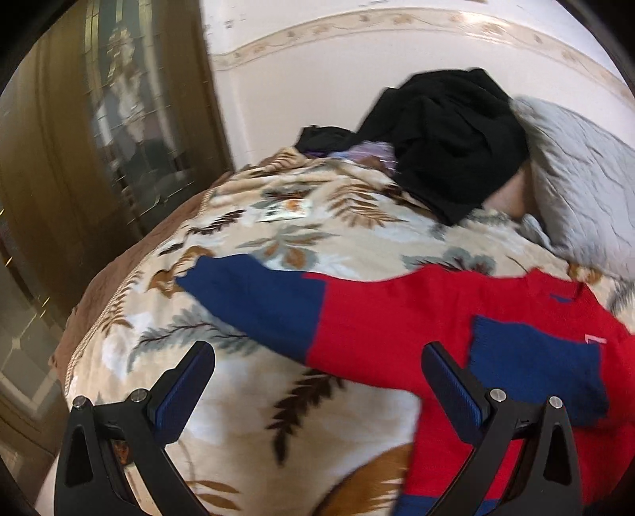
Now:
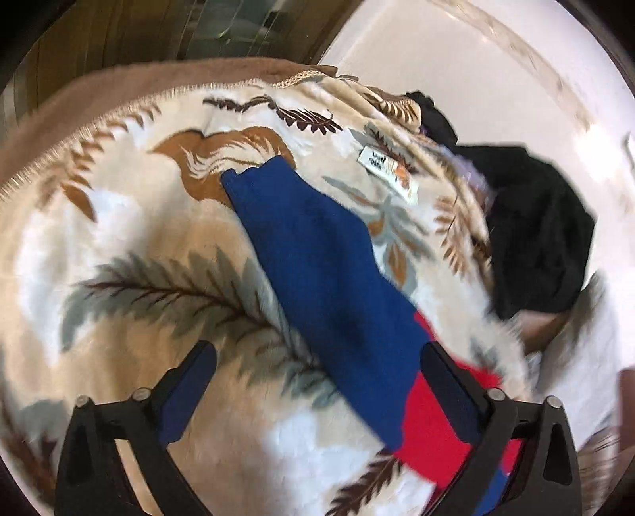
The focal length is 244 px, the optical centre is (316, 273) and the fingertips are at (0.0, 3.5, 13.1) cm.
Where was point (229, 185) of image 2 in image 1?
[181, 283]
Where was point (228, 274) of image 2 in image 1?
[187, 315]
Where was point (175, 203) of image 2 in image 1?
[162, 304]
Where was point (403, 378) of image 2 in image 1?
[308, 320]
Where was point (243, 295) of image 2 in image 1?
[195, 319]
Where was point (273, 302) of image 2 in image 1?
[208, 315]
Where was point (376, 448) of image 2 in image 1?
[299, 370]
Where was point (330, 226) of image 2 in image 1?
[231, 269]
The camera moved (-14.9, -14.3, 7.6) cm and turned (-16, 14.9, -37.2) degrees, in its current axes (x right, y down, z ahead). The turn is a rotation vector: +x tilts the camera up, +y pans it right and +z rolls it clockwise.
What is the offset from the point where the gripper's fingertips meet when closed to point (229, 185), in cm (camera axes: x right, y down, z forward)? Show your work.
Match in image 1: (181, 283)
Lens distortion: too large to triangulate
Depth by eye ≈ 16.7 cm
Right of the camera ≈ -6.5 cm
Down from the camera ≈ -6.6 cm
Offset = (right, down, depth) - fingertips = (-6.5, -6.6, 16.7) - (0.0, 3.5, 13.1) = (-6.5, -10.1, 3.6) cm
Is that point where the fingertips would close? no
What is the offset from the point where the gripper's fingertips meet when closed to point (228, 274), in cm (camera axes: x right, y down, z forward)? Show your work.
Match in image 1: (187, 315)
Lens distortion: too large to triangulate
Depth by eye ≈ 14.2 cm
Right of the camera ≈ -5.3 cm
Down from the camera ≈ 0.1 cm
Offset = (right, down, depth) - fingertips = (-5.3, 0.1, 14.2) - (0.0, 3.5, 13.1) = (-5.3, -3.4, 1.1) cm
Is that point where the fingertips would close? no
